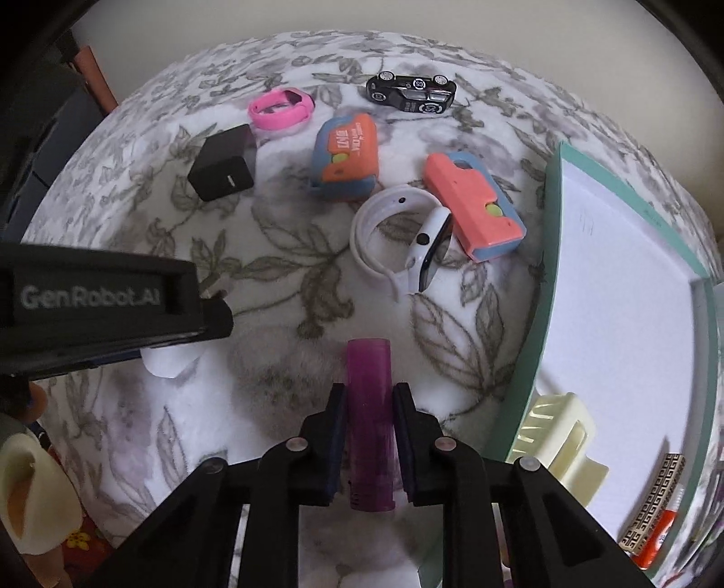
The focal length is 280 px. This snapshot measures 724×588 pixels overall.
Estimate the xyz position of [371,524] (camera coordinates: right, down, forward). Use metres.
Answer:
(0.002, 0.100, 0.108)

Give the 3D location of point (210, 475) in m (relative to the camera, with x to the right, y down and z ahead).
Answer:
(-0.045, 0.045, 0.062)

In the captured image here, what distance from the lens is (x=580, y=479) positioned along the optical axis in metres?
0.084

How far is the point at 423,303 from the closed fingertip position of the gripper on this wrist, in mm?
53

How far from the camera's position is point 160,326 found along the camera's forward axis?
1.95 inches

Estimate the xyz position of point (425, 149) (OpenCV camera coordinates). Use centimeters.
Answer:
(4.2, -12.2, 17.1)

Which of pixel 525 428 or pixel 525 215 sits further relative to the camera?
pixel 525 215

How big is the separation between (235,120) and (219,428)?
0.262 m

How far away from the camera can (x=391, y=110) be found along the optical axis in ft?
0.612

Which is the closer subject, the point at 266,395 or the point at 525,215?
the point at 266,395

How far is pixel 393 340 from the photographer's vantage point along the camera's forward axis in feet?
0.439

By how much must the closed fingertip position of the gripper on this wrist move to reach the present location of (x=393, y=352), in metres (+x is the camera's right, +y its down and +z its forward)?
(0.012, -0.020, 0.003)

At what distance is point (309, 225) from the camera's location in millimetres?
154

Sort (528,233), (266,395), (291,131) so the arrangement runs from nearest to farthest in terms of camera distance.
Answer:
(266,395), (528,233), (291,131)

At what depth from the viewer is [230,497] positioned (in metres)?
0.061

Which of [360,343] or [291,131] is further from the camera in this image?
[291,131]

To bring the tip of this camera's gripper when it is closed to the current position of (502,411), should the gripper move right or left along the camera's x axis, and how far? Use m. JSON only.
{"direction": "right", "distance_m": 0.064}

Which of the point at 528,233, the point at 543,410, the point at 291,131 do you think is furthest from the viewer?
the point at 291,131

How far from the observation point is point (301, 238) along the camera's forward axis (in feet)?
0.497

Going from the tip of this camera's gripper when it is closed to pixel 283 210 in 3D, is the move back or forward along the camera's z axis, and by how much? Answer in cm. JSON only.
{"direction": "forward", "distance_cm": 2.9}

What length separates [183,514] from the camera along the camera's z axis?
0.155 feet

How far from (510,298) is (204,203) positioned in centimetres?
21.0

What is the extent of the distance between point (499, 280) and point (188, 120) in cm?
33.2

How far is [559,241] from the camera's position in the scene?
112 mm

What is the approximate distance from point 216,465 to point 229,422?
0.209 ft

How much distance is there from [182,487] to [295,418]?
2.85 inches
